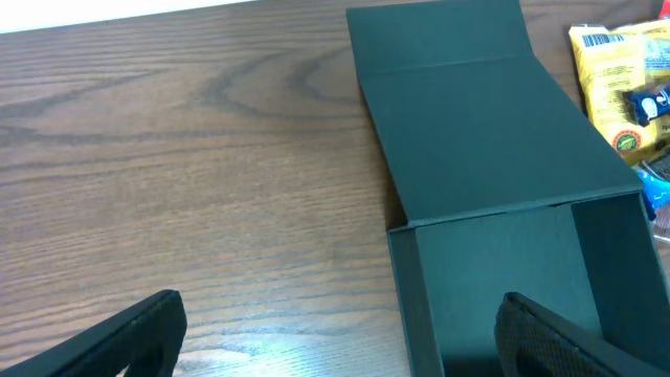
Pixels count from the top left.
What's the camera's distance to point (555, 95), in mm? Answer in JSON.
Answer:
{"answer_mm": 339}
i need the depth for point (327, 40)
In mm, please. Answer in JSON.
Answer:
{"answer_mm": 364}
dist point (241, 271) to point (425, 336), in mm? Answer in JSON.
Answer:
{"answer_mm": 173}
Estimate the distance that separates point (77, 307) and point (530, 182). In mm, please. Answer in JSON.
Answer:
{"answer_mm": 408}
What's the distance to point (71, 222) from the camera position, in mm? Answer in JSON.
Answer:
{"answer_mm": 314}
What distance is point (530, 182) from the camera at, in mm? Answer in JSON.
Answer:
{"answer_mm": 278}
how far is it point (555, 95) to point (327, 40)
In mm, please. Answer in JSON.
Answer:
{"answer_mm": 241}
